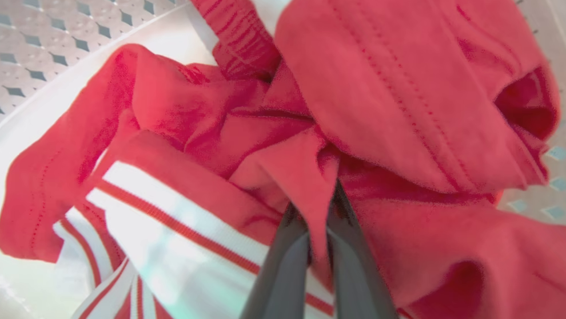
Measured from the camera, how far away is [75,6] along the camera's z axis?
4.56 inches

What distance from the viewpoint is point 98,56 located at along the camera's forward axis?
0.474ft

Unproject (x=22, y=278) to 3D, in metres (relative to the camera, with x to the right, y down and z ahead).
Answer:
(-0.142, 0.065, 0.157)

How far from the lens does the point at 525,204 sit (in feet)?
0.407

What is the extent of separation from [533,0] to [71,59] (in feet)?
0.632

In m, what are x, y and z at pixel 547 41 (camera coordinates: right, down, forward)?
(0.101, -0.046, 0.096)

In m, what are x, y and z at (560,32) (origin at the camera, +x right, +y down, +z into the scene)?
(0.101, -0.047, 0.091)

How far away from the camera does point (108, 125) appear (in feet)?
0.418

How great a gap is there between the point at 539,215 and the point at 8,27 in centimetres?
23.2

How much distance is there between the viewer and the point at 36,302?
0.158m

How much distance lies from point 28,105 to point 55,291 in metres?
0.105

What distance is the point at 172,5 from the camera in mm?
145

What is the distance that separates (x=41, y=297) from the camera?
160mm

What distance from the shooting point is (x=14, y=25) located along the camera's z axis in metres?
0.105

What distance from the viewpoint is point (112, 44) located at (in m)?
0.144

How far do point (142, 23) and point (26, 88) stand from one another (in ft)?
0.191
